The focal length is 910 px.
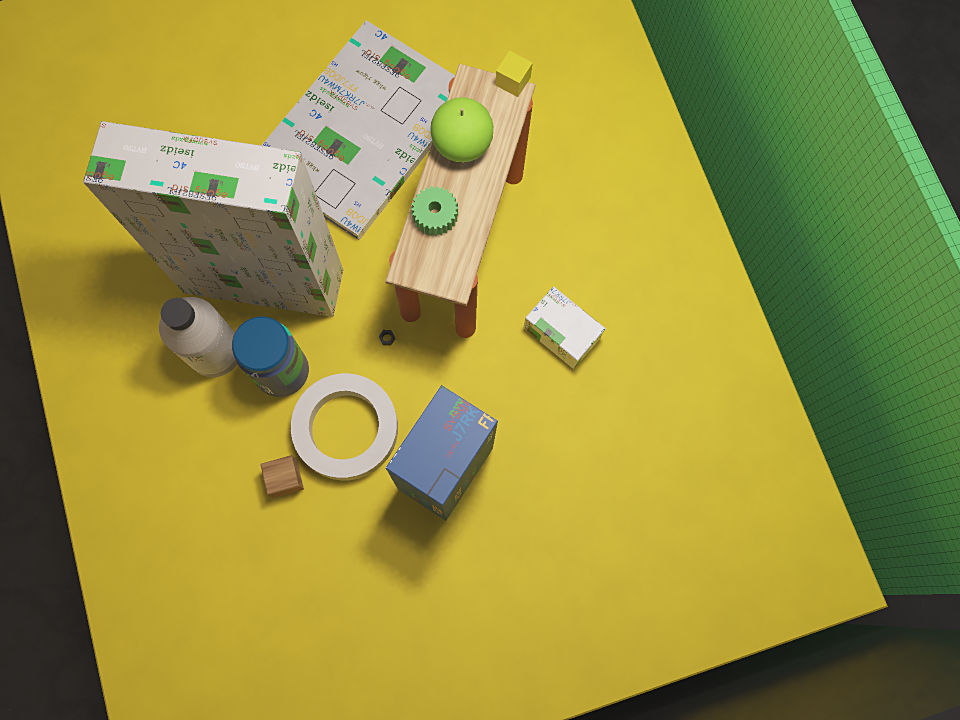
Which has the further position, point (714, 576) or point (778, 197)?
point (778, 197)

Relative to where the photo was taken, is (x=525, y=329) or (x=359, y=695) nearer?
(x=359, y=695)

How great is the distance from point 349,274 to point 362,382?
0.455 ft

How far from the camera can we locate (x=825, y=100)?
3.059 feet

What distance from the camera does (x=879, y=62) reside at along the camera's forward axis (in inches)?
33.76

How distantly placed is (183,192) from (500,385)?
41.3 cm

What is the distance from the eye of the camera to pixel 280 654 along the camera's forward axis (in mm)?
948

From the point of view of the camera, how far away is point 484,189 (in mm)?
907

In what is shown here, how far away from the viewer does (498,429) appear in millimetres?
1013

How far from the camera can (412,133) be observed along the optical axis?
108.5 centimetres

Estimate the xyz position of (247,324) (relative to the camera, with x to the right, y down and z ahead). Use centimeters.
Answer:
(-23.5, -3.6, 91.8)

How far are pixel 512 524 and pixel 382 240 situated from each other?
36.2cm

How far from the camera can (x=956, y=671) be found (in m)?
0.716

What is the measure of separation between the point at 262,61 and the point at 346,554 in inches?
24.05

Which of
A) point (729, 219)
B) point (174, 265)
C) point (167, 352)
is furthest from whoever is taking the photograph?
point (729, 219)

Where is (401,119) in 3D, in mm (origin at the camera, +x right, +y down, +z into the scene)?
(-94, -288, 1090)

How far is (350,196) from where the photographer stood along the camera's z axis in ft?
3.488
